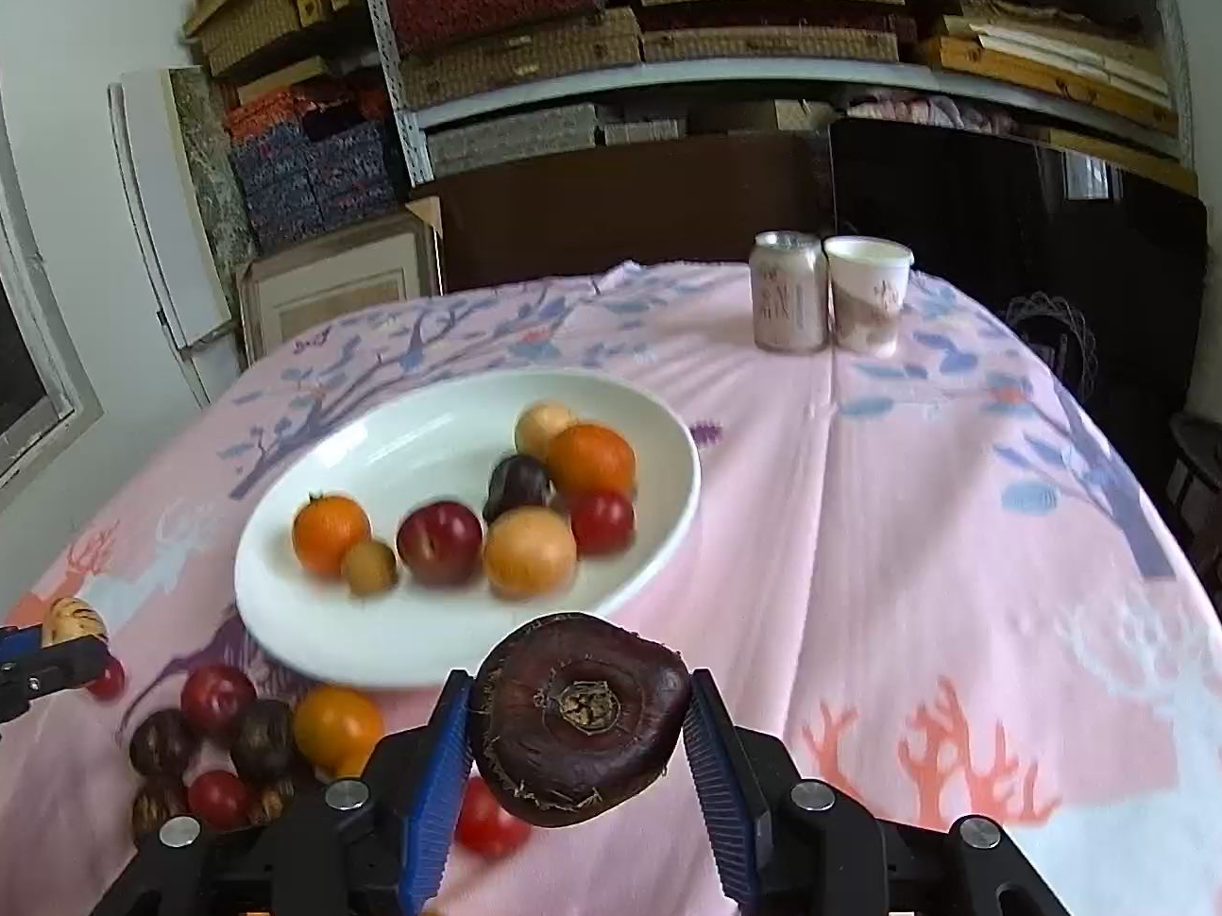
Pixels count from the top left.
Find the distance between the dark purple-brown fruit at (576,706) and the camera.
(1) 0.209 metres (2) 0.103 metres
2
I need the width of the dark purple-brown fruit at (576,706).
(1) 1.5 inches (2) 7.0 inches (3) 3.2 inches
1
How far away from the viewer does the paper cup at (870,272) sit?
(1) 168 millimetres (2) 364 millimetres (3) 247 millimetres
2
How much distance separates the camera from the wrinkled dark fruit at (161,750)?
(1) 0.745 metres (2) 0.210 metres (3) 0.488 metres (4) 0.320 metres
2
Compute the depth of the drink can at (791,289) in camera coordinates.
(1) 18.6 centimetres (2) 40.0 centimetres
2
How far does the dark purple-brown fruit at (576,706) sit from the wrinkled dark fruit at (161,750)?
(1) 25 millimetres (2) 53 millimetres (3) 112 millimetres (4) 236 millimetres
4
